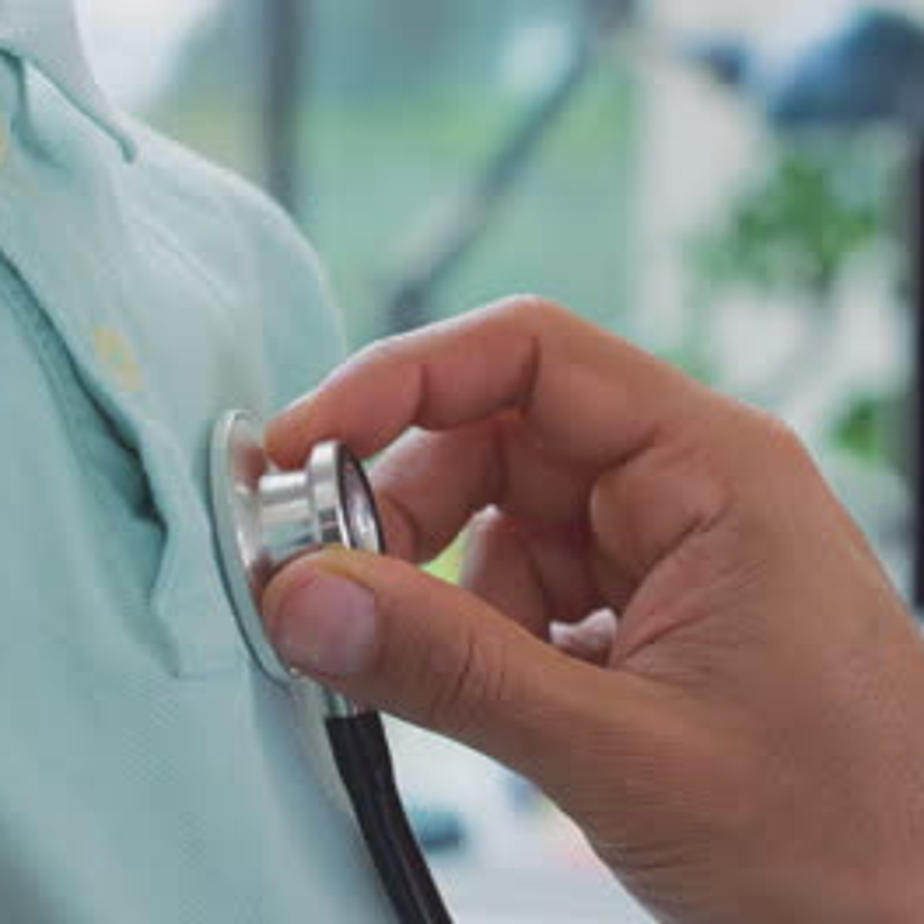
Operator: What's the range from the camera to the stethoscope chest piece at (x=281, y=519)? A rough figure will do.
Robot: About 518 millimeters.
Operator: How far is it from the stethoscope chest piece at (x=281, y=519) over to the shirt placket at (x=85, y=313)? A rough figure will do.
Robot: About 55 millimeters.
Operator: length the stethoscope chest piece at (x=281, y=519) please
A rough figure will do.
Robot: About 43 millimeters.
